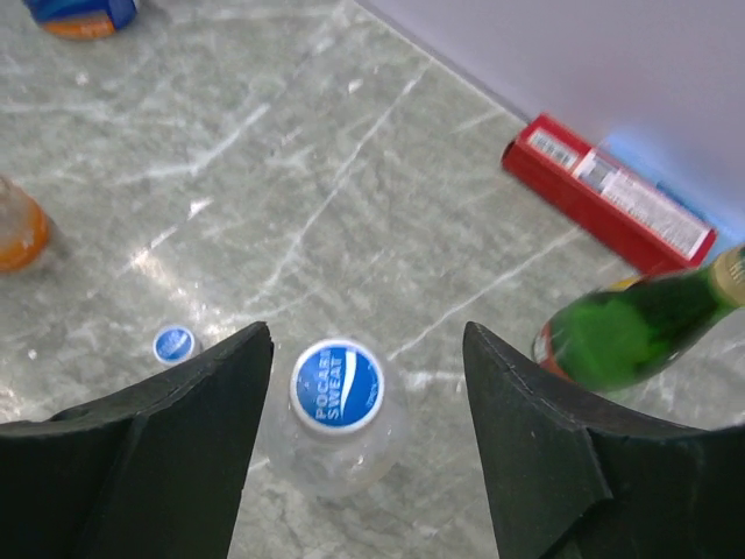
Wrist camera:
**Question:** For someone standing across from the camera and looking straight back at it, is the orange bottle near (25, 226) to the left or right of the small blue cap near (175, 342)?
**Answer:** Right

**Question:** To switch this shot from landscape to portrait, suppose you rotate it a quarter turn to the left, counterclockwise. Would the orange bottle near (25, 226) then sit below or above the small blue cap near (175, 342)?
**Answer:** Below

